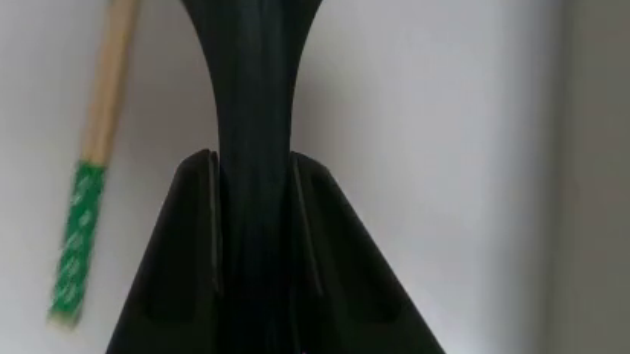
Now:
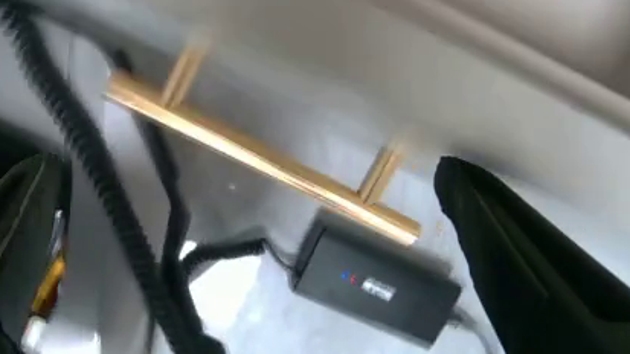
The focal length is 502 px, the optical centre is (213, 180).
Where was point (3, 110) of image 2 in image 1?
out of view
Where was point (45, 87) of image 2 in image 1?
out of view
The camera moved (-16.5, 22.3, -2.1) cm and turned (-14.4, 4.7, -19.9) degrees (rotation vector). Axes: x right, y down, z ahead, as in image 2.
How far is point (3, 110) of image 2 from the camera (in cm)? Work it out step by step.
Match in image 1: out of view, so can't triangulate
Depth ~ 43.0 cm
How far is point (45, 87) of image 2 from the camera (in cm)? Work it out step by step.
Match in image 1: out of view, so can't triangulate
Depth ~ 41.7 cm
